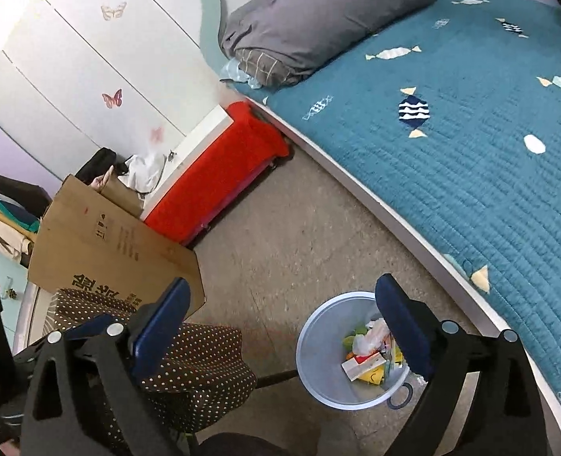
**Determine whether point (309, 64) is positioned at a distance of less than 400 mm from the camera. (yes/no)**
No

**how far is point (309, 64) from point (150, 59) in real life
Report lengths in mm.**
898

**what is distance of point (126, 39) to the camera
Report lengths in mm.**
783

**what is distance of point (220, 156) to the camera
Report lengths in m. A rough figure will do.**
1.08

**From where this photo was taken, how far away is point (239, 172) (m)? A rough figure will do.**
1.17

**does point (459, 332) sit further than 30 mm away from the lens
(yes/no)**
Yes

